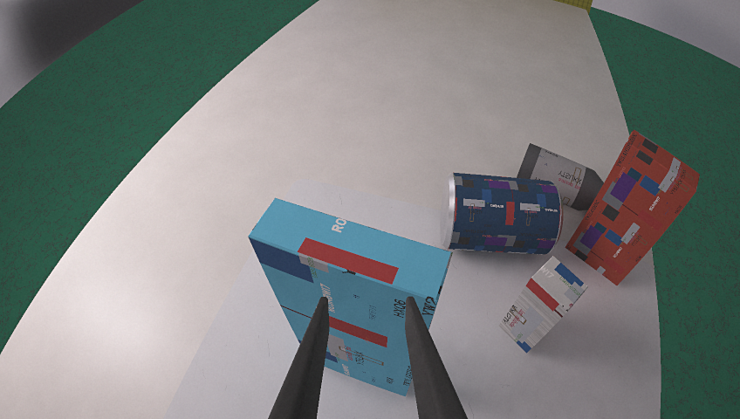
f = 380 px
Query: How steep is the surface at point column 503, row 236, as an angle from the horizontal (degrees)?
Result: 73°
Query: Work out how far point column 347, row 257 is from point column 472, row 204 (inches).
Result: 8 inches
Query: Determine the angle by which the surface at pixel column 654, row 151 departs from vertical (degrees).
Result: 90°
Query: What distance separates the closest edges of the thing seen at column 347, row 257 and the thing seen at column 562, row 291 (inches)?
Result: 3 inches
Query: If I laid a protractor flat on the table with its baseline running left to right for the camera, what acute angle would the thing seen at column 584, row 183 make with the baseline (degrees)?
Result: 31°
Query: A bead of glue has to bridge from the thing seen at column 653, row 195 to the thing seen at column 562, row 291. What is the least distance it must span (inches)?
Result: 4 inches
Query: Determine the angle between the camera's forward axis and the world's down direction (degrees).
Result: 40°
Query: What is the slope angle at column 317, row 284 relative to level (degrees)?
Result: 90°
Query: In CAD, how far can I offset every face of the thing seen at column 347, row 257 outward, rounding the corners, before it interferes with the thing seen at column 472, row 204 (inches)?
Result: 4 inches
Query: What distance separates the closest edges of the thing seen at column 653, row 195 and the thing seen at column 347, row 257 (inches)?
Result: 8 inches
